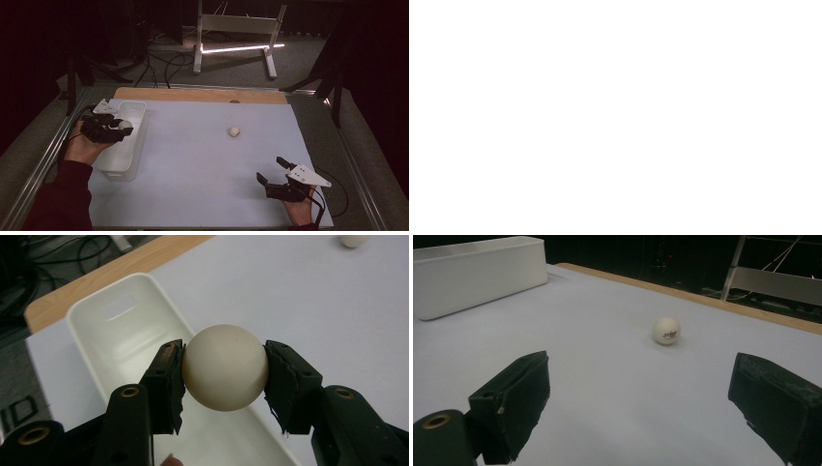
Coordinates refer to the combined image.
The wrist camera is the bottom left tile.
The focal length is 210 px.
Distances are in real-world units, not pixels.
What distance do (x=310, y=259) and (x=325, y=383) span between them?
8.59 inches

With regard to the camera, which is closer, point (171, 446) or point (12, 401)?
point (171, 446)

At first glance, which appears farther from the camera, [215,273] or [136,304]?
[215,273]

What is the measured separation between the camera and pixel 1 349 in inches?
45.72

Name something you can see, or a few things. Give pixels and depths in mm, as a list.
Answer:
- open white bin [120, 327]: 274 mm

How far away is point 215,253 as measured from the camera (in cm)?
37.4

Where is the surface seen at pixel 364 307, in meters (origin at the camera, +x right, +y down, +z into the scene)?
(0.235, -0.063, 0.304)

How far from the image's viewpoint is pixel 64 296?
384 millimetres

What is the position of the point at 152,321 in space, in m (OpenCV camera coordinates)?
(-0.073, -0.042, 0.295)

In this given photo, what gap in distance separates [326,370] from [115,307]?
293 millimetres

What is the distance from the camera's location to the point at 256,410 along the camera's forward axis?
25.1cm

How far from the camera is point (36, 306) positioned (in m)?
0.378

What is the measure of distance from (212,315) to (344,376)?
0.194 m

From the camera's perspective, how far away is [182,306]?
0.327m

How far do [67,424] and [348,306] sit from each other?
0.418m

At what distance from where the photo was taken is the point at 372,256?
0.345 meters

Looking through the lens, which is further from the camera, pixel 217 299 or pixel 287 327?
pixel 217 299

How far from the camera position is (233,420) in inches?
9.76
